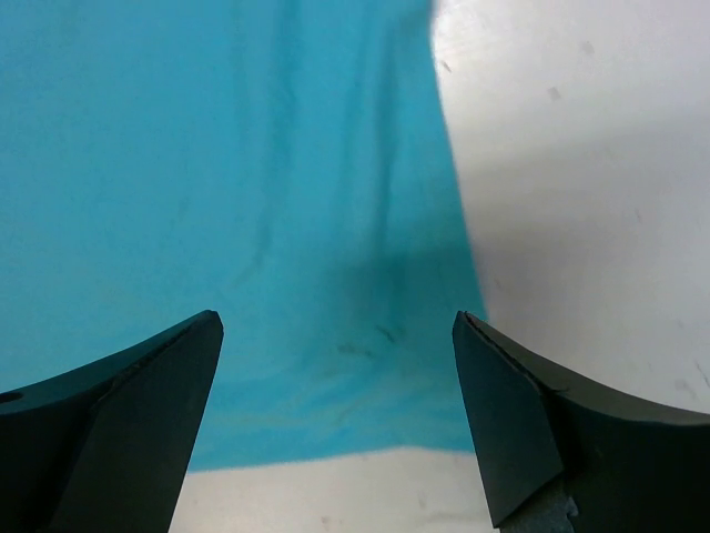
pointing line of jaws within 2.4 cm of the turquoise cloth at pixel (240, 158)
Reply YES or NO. NO.
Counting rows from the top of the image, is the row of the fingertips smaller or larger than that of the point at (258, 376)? Smaller.
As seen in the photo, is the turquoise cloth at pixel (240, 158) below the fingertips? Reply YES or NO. NO.
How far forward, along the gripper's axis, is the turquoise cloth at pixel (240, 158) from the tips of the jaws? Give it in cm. 11.6 cm.
